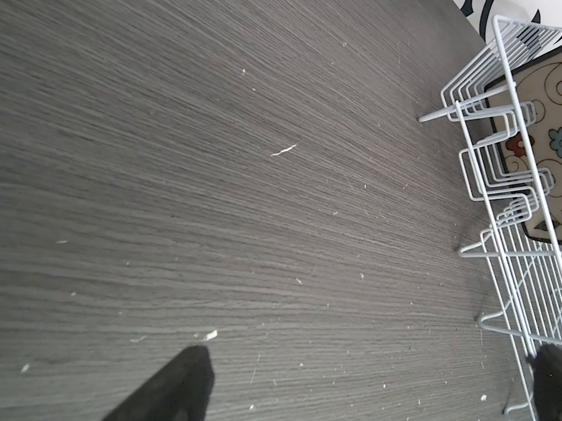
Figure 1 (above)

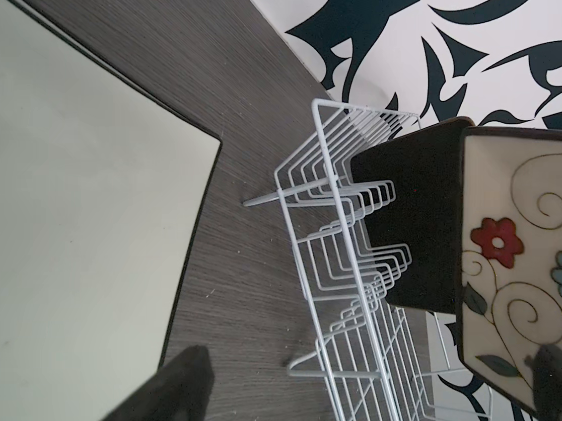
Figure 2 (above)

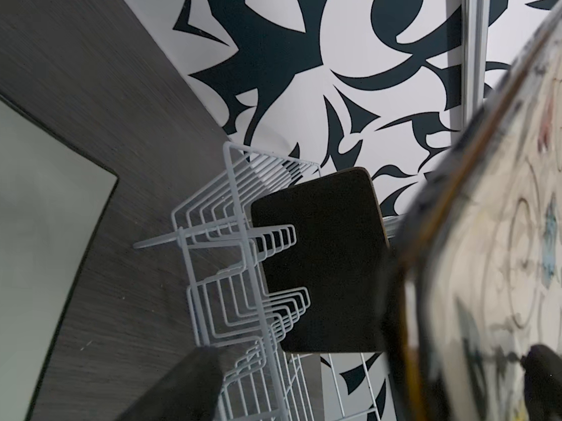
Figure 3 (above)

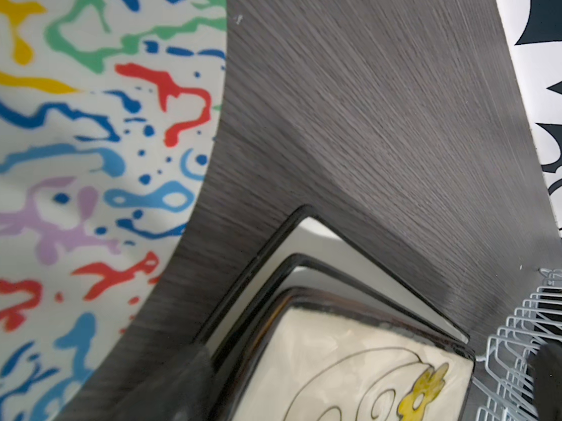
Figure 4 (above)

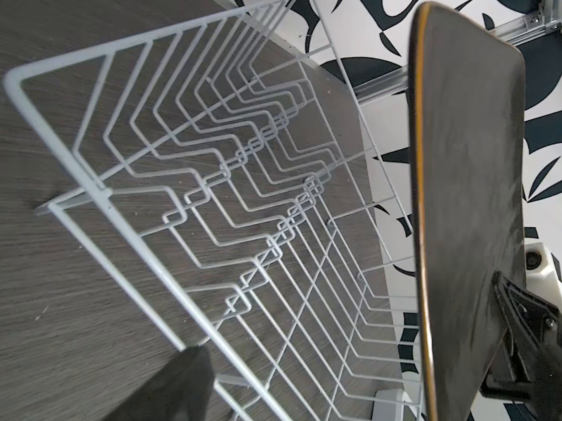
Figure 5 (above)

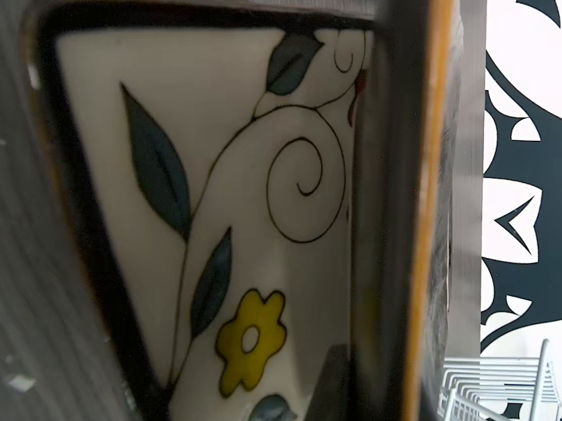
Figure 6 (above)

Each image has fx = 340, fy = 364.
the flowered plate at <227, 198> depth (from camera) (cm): 11.5
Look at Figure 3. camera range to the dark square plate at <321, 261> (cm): 44.3
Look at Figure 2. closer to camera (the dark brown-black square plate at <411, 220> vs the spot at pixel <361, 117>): dark brown-black square plate at <411, 220>
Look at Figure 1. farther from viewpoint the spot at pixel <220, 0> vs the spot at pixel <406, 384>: spot at pixel <406, 384>
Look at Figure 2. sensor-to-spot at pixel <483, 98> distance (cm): 52.3
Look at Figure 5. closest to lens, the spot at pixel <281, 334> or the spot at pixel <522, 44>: spot at pixel <281, 334>
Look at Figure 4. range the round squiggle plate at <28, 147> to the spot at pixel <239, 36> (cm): 6.5
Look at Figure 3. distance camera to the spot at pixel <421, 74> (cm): 50.2
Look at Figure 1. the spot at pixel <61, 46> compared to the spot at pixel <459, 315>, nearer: spot at pixel <61, 46>
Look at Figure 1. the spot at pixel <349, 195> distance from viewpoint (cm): 27.6
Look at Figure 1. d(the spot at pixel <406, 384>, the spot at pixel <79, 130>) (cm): 28.5
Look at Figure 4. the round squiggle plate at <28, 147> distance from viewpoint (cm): 9.7
